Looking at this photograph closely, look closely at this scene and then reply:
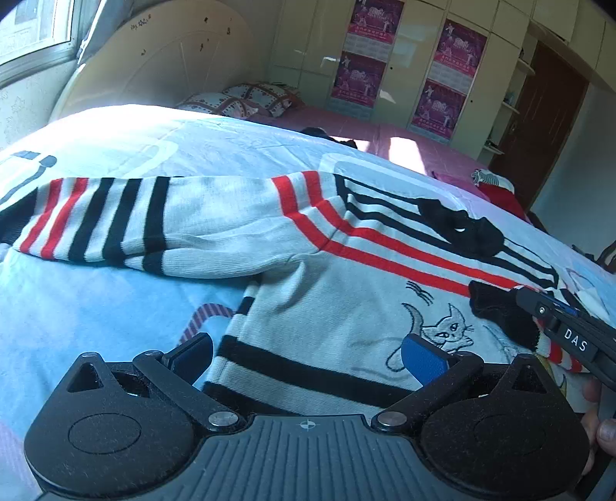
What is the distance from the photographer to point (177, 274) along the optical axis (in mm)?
191

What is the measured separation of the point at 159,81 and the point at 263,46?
1.32 m

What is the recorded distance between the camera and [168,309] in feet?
0.57

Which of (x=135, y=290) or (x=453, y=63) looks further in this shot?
(x=453, y=63)

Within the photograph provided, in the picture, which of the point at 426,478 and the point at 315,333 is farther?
the point at 315,333

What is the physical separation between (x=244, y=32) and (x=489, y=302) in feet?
6.71

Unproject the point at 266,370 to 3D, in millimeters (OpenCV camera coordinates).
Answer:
(-23, 59, 154)

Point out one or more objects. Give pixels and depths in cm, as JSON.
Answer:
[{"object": "stitched cat", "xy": [447, 328], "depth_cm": 21.0}, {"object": "white knit sweater", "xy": [347, 293], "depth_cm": 21.1}, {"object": "light blue sheet", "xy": [96, 301], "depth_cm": 16.1}]

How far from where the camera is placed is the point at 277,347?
0.17 m

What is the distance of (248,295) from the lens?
0.19m

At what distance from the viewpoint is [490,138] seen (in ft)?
7.90

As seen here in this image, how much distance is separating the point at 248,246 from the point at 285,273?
3.8 centimetres

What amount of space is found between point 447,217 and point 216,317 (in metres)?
0.31

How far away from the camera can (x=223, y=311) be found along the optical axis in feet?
0.60

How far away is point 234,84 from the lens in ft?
5.36

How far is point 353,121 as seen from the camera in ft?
5.99

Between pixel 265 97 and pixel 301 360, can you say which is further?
pixel 265 97

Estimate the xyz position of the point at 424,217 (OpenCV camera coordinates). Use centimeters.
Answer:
(14.7, -6.1, 33.6)
